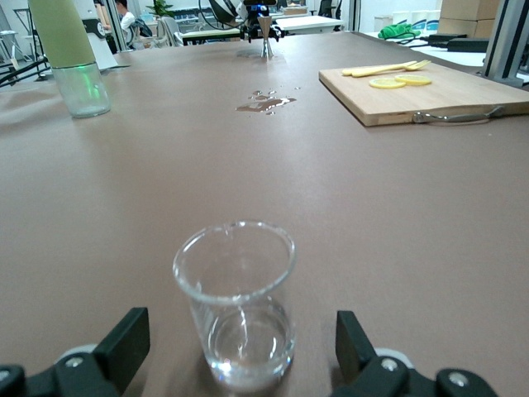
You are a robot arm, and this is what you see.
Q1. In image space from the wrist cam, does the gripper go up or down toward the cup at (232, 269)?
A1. Up.

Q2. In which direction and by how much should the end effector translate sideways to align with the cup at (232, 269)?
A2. 0.4 inches left.

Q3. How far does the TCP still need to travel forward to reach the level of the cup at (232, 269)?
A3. Approximately 1.1 inches.

